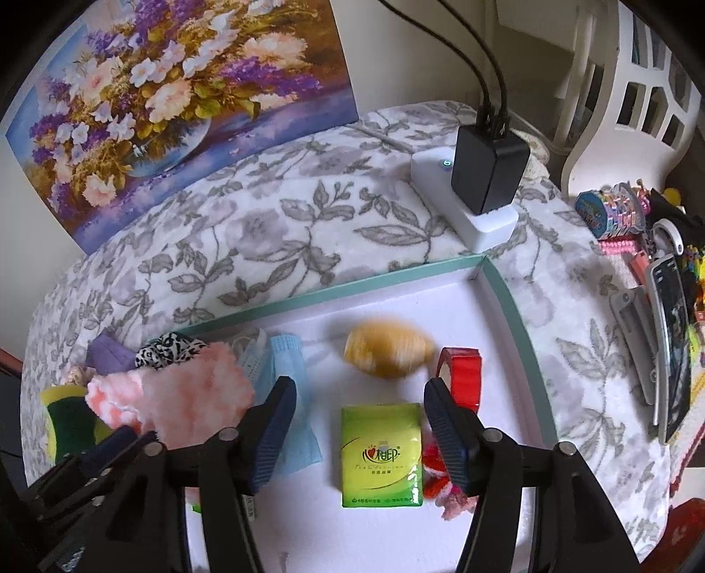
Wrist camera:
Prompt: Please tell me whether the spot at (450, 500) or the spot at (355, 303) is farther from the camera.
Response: spot at (355, 303)

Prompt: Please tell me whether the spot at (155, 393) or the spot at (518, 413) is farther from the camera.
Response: spot at (518, 413)

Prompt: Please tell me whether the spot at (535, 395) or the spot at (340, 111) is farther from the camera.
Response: spot at (340, 111)

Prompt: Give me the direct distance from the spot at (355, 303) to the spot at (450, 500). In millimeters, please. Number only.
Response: 150

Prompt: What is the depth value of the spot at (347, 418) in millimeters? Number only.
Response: 150

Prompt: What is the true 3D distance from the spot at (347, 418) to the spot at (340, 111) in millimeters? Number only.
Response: 381

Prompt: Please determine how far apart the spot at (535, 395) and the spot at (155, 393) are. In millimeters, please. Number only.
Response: 243

